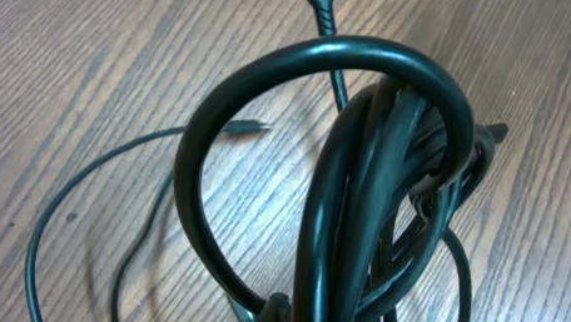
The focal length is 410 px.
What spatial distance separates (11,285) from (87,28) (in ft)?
0.58

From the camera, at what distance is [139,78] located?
291 millimetres

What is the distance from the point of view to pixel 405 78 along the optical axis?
0.07 m

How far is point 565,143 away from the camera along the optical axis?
0.28m

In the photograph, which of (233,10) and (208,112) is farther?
(233,10)

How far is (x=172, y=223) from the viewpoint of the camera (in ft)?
0.87

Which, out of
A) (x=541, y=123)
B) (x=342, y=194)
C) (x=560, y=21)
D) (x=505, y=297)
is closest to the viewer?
(x=342, y=194)

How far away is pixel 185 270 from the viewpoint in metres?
0.26

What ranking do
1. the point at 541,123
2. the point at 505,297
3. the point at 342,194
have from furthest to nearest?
the point at 541,123
the point at 505,297
the point at 342,194

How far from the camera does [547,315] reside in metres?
0.24

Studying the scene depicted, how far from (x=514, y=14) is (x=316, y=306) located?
32.0 centimetres

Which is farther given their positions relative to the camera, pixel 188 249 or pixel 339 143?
pixel 188 249

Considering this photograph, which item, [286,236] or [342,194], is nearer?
[342,194]

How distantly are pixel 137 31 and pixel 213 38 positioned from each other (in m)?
0.06

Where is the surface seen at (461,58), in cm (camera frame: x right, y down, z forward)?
(13.0, -7.6, 29.4)

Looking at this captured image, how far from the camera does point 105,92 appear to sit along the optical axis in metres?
0.29

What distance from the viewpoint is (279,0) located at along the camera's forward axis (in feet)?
1.01

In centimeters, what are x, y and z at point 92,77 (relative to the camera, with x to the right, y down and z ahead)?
(-13.3, -5.8, 29.2)

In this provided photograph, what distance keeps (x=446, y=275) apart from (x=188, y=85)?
21.5 cm

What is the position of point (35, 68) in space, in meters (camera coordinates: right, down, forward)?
(-0.172, -0.064, 0.294)

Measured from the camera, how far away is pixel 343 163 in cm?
7.8

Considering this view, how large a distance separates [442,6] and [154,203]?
0.831 ft

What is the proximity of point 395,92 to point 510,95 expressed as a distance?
0.25 meters
